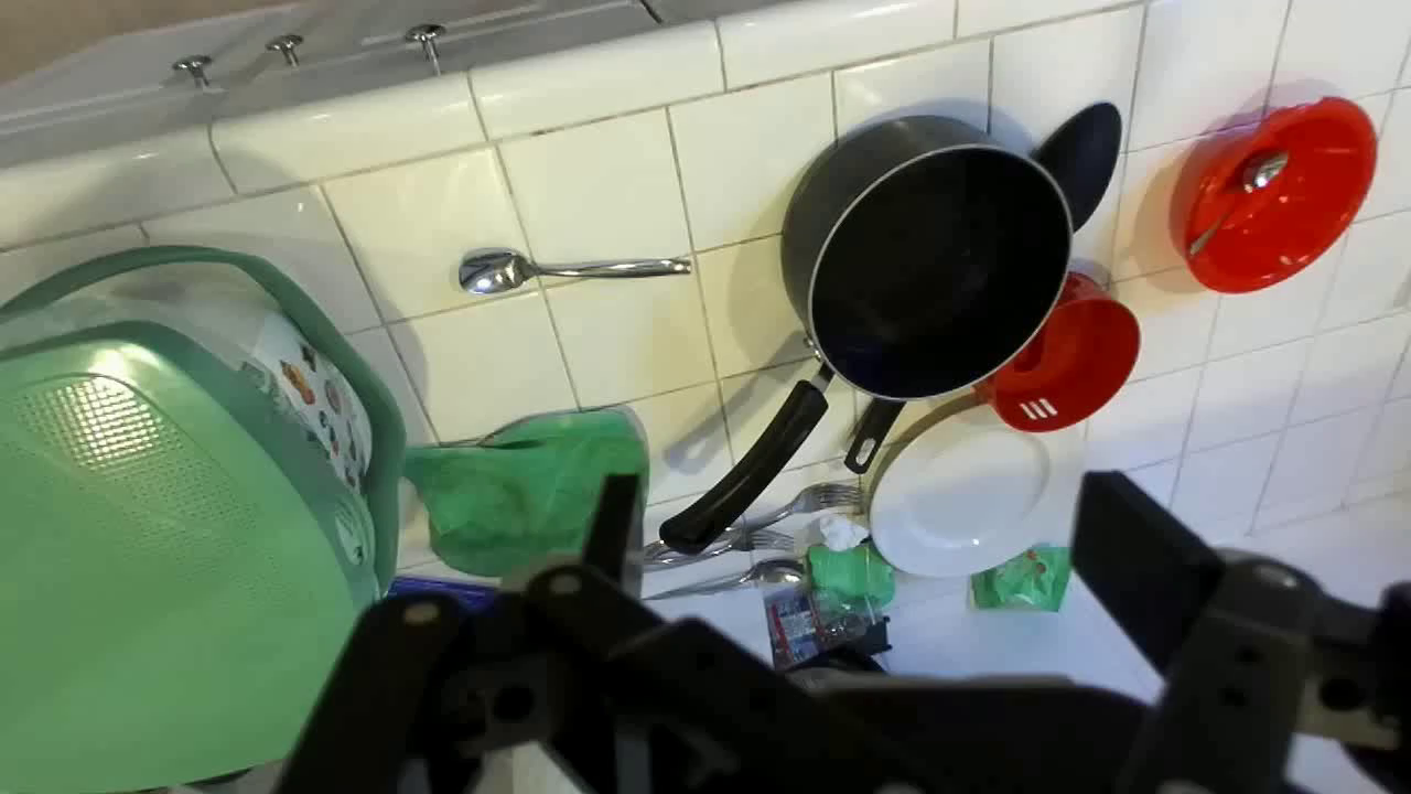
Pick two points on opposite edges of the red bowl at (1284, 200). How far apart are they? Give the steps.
Physical size: about 13.0 cm
Opposite edges: (1231, 119), (1319, 257)
Size in the image = sqrt((1319 - 1231)^2 + (257 - 119)^2) = 164 px
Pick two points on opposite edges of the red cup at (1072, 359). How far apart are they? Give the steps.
Physical size: about 12.1 cm
Opposite edges: (1017, 429), (1118, 302)
Size in the image = sqrt((1118 - 1017)^2 + (429 - 302)^2) = 162 px
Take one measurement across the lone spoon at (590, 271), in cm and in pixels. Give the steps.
Physical size: about 16.1 cm
Opposite edges: (458, 271), (689, 271)
Size in the image = 689 - 458 = 231 px
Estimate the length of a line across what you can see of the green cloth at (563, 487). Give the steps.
Physical size: about 18.2 cm
Opposite edges: (429, 523), (649, 465)
Size in the image = sqrt((649 - 429)^2 + (523 - 465)^2) = 228 px
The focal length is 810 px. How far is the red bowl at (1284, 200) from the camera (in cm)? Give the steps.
Depth = focal length * physical size / size in the image = 810 * 13.0 / 164 = 64.2 cm
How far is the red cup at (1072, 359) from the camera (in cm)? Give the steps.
Depth = focal length * physical size / size in the image = 810 * 12.1 / 162 = 60.5 cm
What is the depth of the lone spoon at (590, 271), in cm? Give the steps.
Depth = focal length * physical size / size in the image = 810 * 16.1 / 231 = 56.5 cm
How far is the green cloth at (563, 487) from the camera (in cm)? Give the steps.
Depth = focal length * physical size / size in the image = 810 * 18.2 / 228 = 64.7 cm
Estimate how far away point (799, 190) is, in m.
0.564
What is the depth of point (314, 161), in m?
0.500
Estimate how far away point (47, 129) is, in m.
0.519
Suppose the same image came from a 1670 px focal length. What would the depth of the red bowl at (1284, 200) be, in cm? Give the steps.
Depth = focal length * physical size / size in the image = 1670 * 13.0 / 164 = 132.4 cm
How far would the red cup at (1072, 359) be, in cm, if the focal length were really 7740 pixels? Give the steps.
Depth = focal length * physical size / size in the image = 7740 * 12.1 / 162 = 578.1 cm
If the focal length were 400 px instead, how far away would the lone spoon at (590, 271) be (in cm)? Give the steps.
Depth = focal length * physical size / size in the image = 400 * 16.1 / 231 = 27.9 cm
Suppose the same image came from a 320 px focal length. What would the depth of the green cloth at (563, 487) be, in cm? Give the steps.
Depth = focal length * physical size / size in the image = 320 * 18.2 / 228 = 25.5 cm
